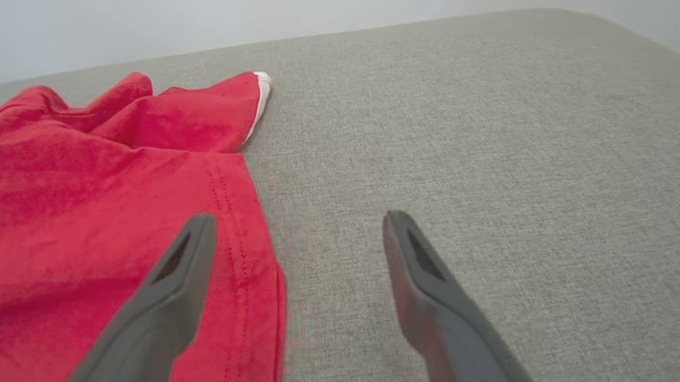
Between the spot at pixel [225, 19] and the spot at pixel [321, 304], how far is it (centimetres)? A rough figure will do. 54 cm.
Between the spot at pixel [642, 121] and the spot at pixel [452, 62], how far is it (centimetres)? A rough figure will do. 14 cm.
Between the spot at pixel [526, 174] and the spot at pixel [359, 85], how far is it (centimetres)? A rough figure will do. 14 cm.
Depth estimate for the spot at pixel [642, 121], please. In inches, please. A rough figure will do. 10 in.
